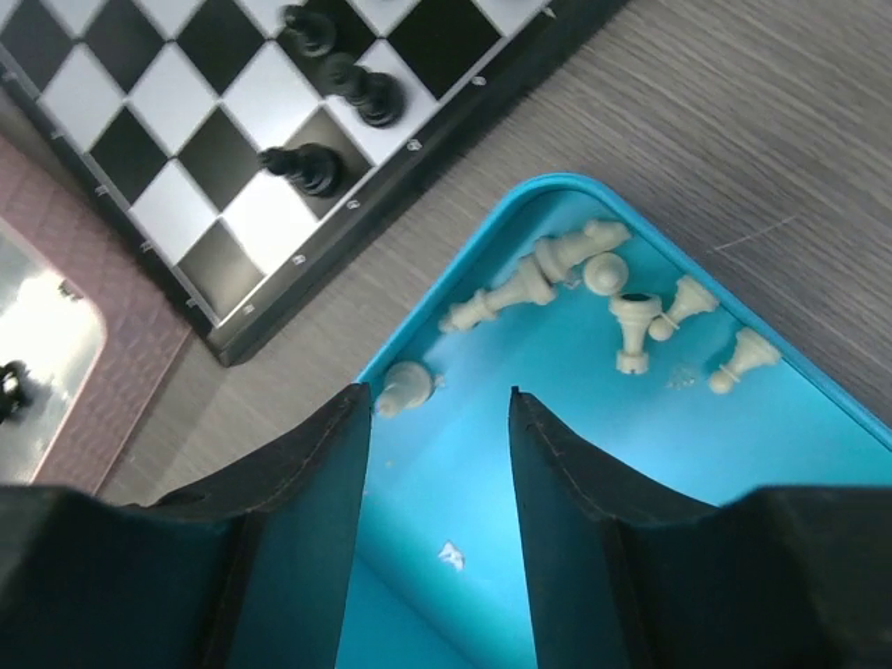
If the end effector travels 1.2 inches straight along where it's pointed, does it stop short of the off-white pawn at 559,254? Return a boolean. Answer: true
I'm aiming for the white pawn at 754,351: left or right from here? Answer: Right, no doubt.
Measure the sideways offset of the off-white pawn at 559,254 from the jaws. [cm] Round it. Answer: It's 4 centimetres to the right.
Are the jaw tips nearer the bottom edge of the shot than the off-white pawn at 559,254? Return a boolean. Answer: True.
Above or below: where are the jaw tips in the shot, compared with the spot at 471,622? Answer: The jaw tips appear above the spot at 471,622 in the shot.
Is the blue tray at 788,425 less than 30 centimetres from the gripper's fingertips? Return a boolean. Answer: true
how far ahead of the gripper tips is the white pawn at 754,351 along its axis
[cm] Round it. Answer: 3 centimetres.
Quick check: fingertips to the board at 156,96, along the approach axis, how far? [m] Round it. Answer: 0.13 metres in the pointing direction.
